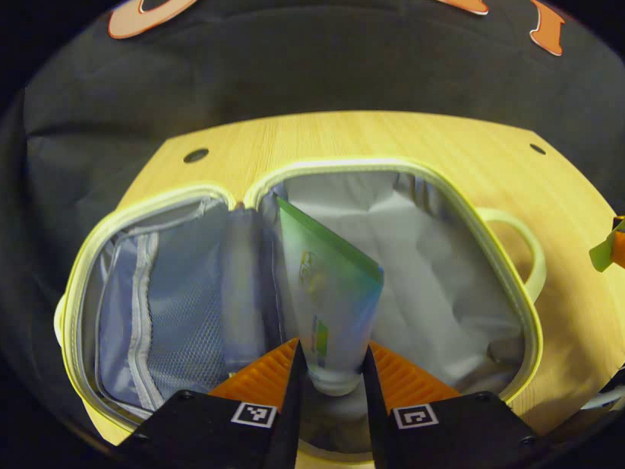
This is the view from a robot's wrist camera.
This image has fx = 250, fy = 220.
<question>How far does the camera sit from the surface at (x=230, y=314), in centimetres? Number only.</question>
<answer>15.2</answer>
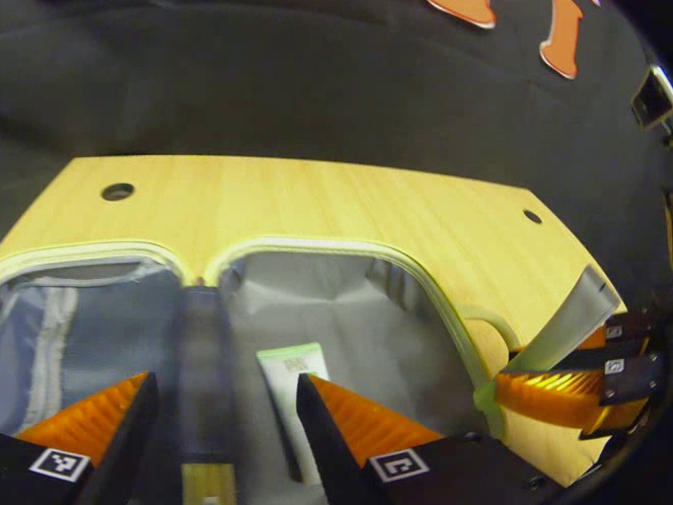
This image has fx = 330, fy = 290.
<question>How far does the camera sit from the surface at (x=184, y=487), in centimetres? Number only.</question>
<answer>13.0</answer>
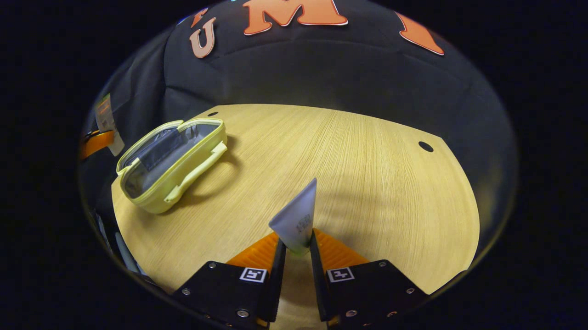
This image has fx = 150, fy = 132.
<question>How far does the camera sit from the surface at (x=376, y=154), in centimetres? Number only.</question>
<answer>29.7</answer>
